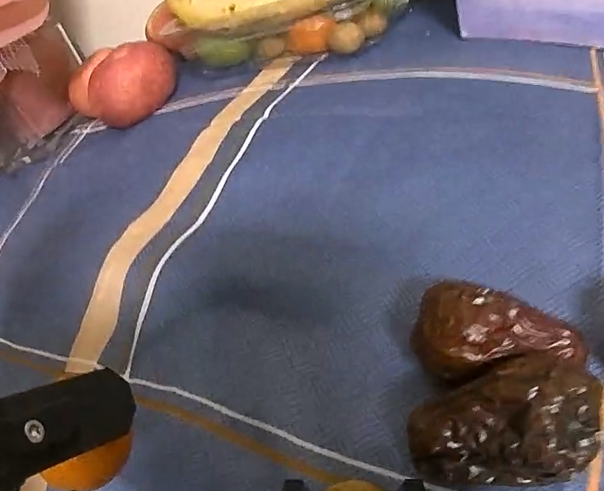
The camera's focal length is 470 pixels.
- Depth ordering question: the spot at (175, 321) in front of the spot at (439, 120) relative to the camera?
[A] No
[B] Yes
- [B]
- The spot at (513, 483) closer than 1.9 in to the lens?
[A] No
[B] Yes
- [A]
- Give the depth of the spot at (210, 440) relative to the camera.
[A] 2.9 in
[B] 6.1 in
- [B]
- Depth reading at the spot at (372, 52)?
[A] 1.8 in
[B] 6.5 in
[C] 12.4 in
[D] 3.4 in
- [C]
